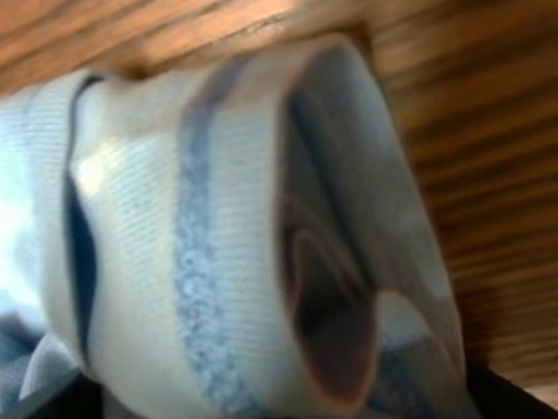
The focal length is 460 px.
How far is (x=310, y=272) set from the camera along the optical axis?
0.212ft

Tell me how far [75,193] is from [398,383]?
0.058m

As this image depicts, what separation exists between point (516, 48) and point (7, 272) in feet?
0.319

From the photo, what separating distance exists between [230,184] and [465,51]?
0.132 ft

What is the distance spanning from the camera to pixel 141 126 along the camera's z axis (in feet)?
0.209

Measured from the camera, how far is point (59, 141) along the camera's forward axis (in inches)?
2.84

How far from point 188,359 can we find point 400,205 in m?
0.040

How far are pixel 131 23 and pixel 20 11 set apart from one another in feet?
0.068

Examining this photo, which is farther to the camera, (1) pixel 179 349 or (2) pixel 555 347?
(2) pixel 555 347

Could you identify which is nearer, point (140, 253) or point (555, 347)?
point (140, 253)

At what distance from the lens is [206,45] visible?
0.075 meters

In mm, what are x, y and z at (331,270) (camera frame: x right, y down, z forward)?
(8, 9, 66)

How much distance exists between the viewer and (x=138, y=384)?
0.218 ft

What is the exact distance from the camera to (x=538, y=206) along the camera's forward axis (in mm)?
74

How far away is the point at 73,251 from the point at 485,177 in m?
0.067

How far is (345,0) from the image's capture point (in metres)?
0.068

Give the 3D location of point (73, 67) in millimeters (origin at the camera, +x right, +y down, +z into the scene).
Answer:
(-36, -25, 81)

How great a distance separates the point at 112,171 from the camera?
6.5 cm

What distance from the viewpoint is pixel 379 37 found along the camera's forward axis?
6.9 cm

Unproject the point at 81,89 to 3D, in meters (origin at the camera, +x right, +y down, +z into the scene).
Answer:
(-0.032, -0.019, 0.074)
